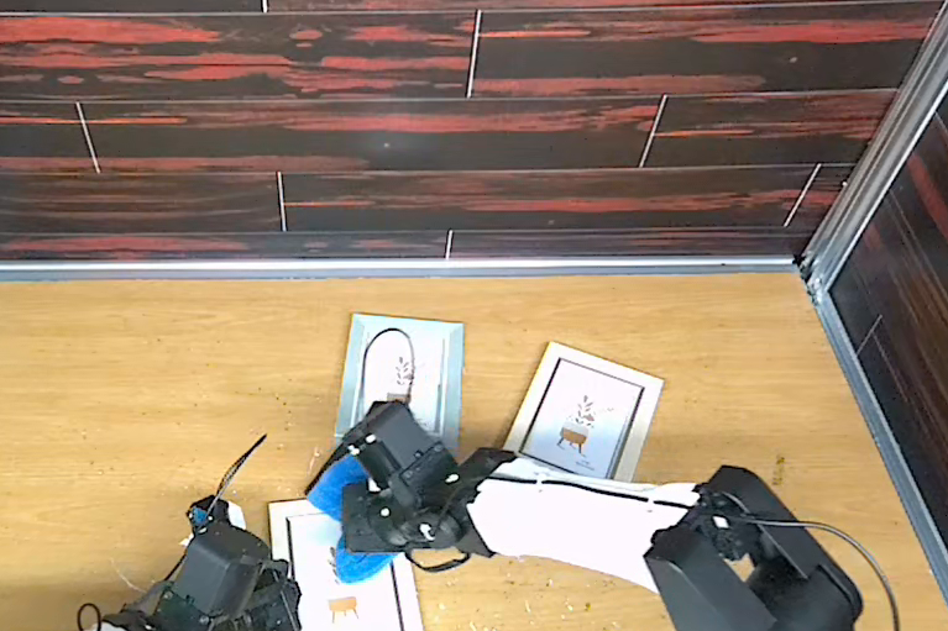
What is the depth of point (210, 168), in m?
1.124
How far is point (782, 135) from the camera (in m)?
1.094
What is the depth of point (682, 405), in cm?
109.1
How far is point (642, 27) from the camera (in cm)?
97.4
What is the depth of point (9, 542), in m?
0.979
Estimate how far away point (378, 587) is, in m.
0.926
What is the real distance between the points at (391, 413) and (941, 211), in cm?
71.0
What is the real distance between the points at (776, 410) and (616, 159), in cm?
36.0
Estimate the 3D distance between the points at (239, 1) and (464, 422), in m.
0.526
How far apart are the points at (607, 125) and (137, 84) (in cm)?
55.0
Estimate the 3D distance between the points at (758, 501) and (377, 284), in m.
0.726
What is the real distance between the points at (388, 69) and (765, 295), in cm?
59.7
